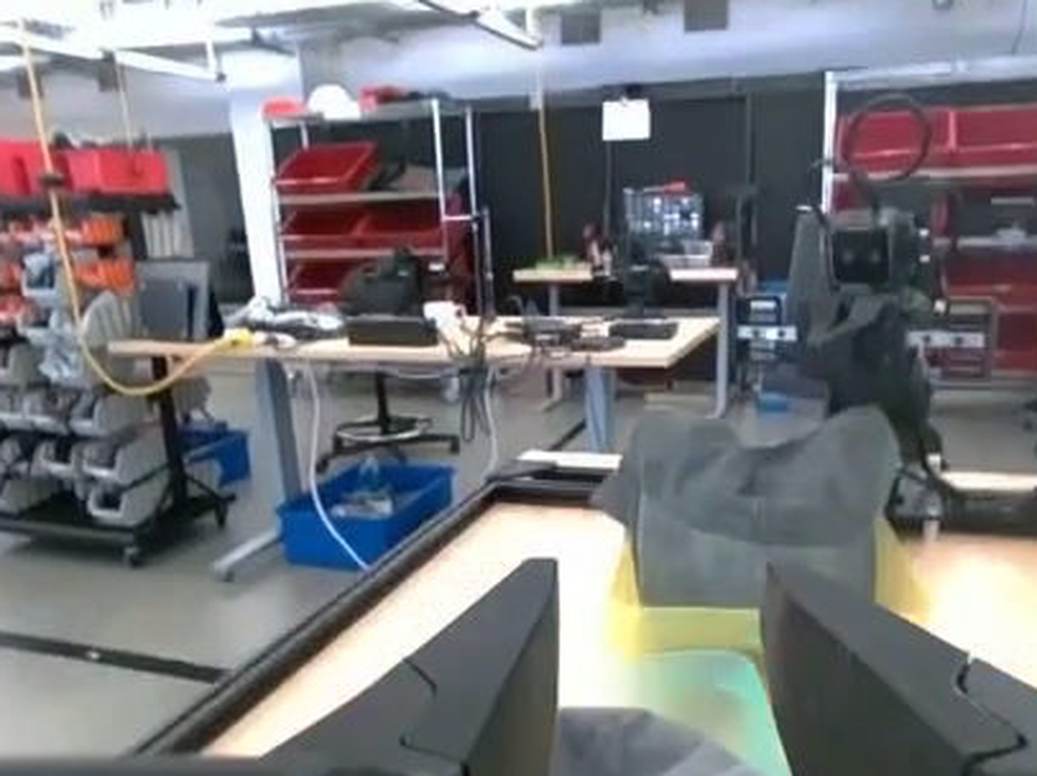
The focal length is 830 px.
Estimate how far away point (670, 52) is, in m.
4.963
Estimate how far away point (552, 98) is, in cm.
513.9
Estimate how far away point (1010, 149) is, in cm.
406.6
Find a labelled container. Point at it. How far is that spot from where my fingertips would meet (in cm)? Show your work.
Where the fingertips would meet: pixel (666, 602), depth ≈ 11.0 cm
Labelled container: pixel (330, 167), depth ≈ 522.5 cm
Forward = object depth - fingertip depth = 522.5 - 11.0 = 511.5 cm
Right of the fingertips ≈ -165.3 cm
Down from the fingertips ≈ -186.2 cm
Total distance = √(forward² + right² + down²) = √(511.5² + (-165.3)² + (-186.2)²) = 568.9 cm
